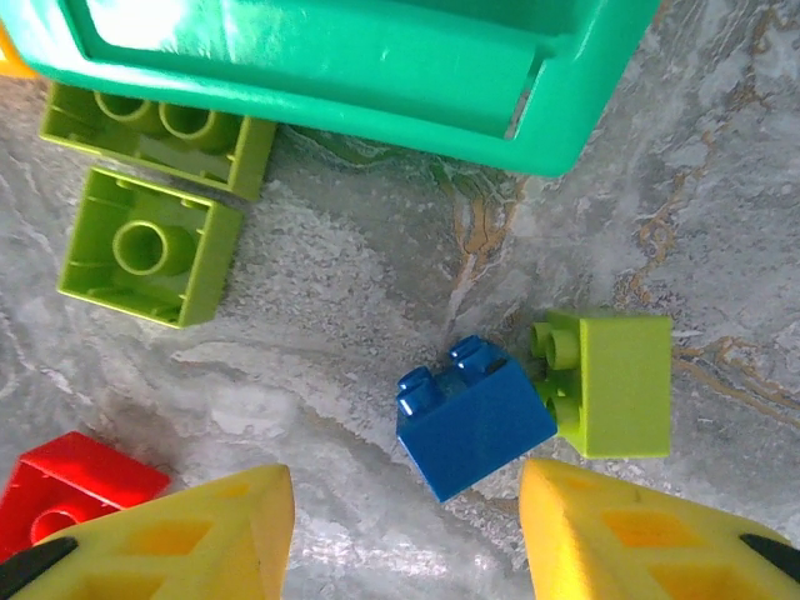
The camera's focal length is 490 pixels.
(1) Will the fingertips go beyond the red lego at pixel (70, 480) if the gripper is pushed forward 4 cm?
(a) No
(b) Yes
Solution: b
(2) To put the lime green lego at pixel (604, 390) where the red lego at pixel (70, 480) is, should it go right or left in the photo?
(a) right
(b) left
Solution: b
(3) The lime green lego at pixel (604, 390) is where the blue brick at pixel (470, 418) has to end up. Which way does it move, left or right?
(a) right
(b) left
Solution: a
